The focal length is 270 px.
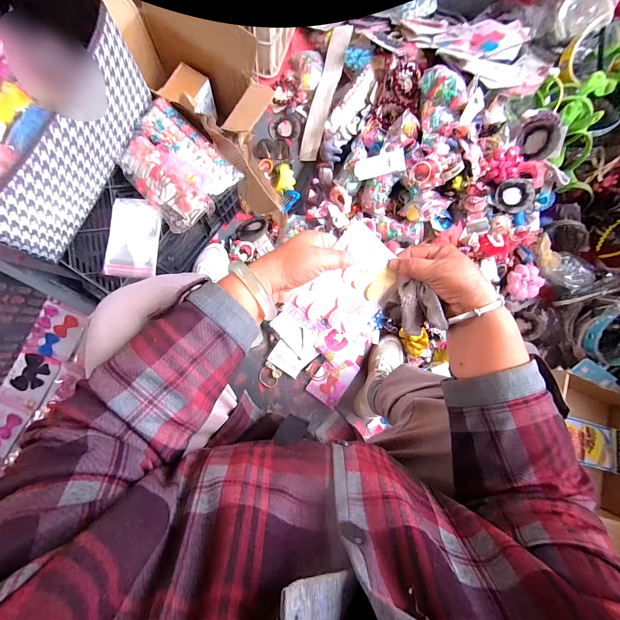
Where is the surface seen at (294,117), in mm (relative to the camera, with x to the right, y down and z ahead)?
(-47, -590, 833)

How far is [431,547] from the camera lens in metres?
0.186

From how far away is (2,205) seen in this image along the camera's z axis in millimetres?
388

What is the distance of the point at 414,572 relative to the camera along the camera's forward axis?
0.563 ft

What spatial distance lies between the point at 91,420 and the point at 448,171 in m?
0.857

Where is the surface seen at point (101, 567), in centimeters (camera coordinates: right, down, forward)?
(-10.4, 12.8, 13.5)

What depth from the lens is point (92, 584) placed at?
12.9 cm

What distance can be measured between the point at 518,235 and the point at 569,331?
0.318m

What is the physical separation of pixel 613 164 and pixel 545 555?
3.683 feet

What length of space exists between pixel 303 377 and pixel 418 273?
21.29 inches

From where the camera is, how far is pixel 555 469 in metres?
0.253

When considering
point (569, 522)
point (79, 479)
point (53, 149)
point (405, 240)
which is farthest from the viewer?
point (405, 240)

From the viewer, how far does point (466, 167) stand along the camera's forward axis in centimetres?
72.7

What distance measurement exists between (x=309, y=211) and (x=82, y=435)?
2.278 feet

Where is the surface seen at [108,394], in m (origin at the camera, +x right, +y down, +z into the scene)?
(-0.165, 0.069, 0.222)

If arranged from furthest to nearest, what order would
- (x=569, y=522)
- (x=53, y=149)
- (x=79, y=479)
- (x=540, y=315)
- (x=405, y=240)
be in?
(x=540, y=315), (x=405, y=240), (x=53, y=149), (x=569, y=522), (x=79, y=479)

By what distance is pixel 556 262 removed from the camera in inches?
33.29

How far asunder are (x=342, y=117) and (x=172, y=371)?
2.708ft

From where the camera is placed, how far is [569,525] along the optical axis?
22.4 centimetres

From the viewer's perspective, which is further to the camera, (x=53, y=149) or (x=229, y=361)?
(x=53, y=149)

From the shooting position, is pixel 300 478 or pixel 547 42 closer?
pixel 300 478

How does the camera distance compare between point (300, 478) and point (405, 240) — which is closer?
point (300, 478)

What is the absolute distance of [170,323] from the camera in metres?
0.254
